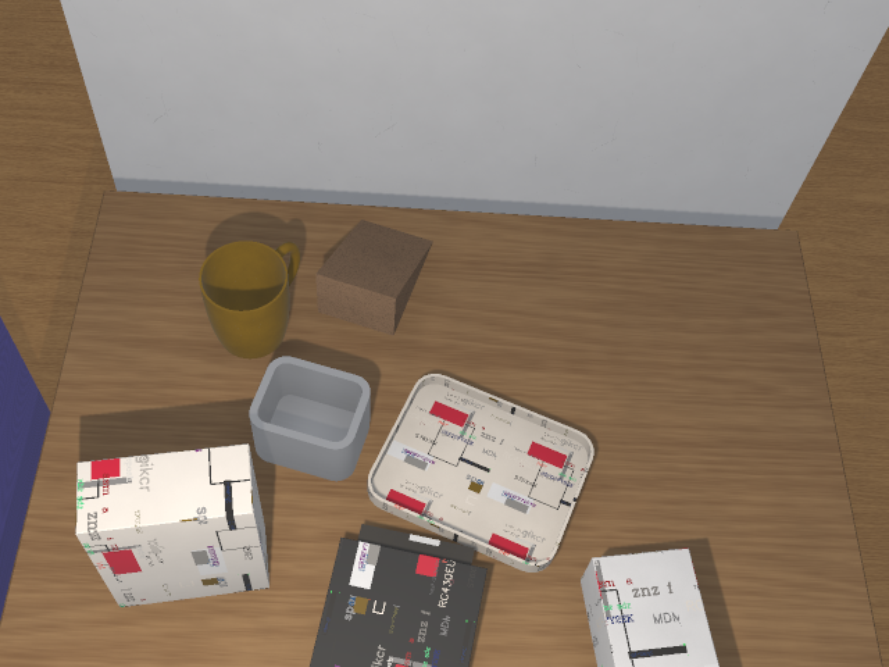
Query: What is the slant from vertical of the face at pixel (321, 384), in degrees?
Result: 0 degrees
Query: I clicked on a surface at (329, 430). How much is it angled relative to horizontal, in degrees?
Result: 0 degrees
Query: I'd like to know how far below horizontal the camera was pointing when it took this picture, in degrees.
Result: 58 degrees
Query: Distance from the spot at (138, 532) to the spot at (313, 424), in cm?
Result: 24.6 centimeters
